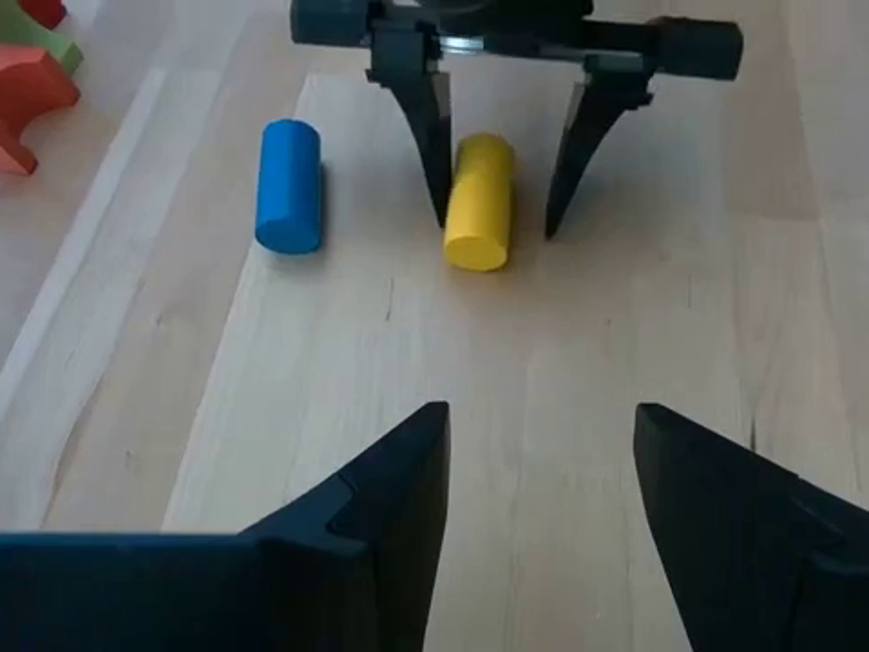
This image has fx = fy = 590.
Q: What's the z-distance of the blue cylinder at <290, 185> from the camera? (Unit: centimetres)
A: 27.0 centimetres
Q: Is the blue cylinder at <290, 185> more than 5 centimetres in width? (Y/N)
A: N
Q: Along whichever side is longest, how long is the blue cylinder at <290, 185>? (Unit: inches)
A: 2.6 inches
